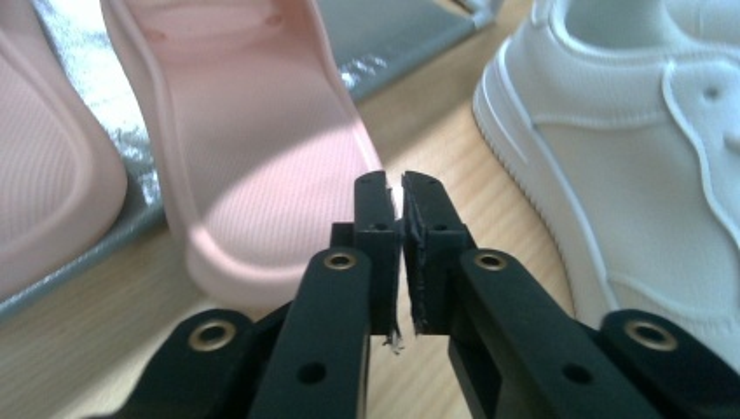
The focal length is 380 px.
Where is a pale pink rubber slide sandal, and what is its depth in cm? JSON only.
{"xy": [262, 149], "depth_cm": 15.2}
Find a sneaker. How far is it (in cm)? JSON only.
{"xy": [608, 100], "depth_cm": 14.8}
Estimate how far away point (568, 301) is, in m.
0.187
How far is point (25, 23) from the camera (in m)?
0.183
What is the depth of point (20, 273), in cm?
12.9
